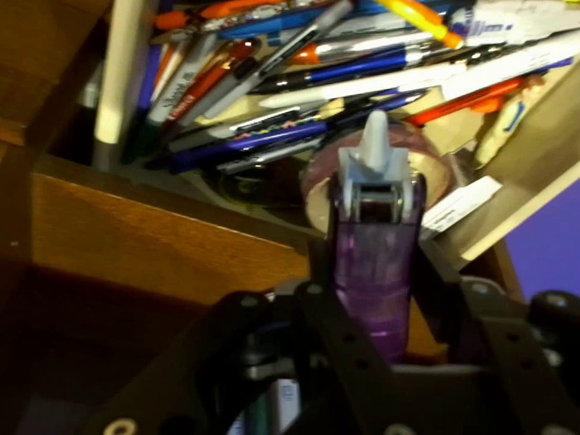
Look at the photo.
Question: Estimate the distance that separates the point at (81, 322) and the point at (217, 299). Use inches.
Answer: Just about 4 inches.

Question: Camera-to-point at (516, 83) range (inches)?
Answer: Roughly 12 inches.

Question: depth check: the point at (359, 156) beyond the point at (563, 40)?
Answer: No.

Question: Quick one: depth of the point at (217, 299) (inches)?
Answer: Somewhere near 13 inches.

Question: What's the 3D distance the point at (359, 156) to the point at (563, 40) (inches)?
Answer: Looks like 8 inches.

Question: The point at (81, 322) vs the point at (257, 249), which is nearer the lens?
Answer: The point at (257, 249) is closer.

Question: what's the real distance the point at (147, 214) to the point at (257, 249)
Use inches.
Answer: Estimated: 3 inches.

Question: More than 4 inches between the camera and the point at (147, 214)?
Answer: Yes.

